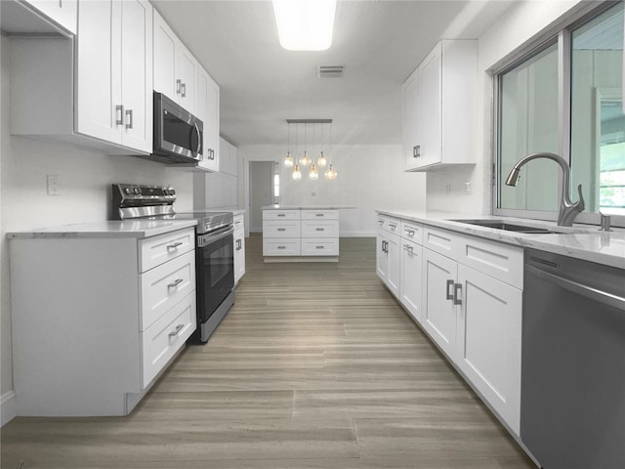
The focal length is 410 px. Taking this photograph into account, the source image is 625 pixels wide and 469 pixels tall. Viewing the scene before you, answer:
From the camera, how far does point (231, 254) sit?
3.76 m

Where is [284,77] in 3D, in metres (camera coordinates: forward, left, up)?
(4.37, 0.30, 1.66)

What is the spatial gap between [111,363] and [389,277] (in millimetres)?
2760

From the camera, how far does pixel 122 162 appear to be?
2885 mm

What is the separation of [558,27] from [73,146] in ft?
9.36

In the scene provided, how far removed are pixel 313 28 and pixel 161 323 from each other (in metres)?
1.80

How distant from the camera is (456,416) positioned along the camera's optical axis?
5.93 ft

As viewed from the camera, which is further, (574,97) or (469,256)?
(574,97)

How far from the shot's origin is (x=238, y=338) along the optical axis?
287cm

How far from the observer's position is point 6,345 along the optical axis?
69.8 inches

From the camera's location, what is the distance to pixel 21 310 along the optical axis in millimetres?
1785

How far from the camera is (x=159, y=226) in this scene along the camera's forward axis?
7.02 feet

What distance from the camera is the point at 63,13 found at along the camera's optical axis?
165 cm

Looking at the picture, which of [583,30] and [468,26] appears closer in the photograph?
[583,30]

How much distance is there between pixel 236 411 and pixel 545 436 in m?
1.23

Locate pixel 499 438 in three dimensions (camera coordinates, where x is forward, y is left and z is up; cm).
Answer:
(164, -75, -81)

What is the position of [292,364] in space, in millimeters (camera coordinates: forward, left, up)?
(2410, 117, -763)

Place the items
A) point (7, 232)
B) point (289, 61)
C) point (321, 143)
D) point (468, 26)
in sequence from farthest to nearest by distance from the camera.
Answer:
point (321, 143), point (289, 61), point (468, 26), point (7, 232)

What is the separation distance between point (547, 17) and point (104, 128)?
254 centimetres

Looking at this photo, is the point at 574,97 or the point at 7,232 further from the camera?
the point at 574,97

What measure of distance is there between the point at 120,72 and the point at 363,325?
2315 mm

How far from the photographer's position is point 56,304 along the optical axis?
1795mm

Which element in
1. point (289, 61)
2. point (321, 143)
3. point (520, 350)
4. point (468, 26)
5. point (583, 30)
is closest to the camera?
point (520, 350)
